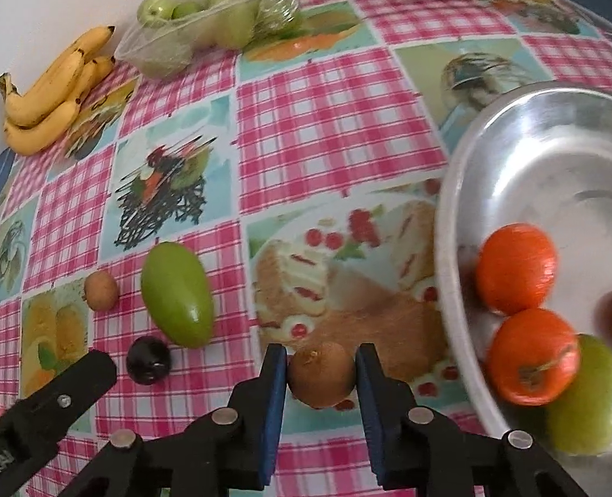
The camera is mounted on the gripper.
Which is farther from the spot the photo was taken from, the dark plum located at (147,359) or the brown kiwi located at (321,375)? the dark plum
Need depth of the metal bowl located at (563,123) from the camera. 143 millimeters
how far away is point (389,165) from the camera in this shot 176 millimeters
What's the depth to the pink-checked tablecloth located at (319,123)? 201 millimeters
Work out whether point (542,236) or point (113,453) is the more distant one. point (542,236)
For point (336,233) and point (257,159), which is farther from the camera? point (257,159)
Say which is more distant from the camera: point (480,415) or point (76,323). point (76,323)
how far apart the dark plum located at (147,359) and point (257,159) 134 millimeters
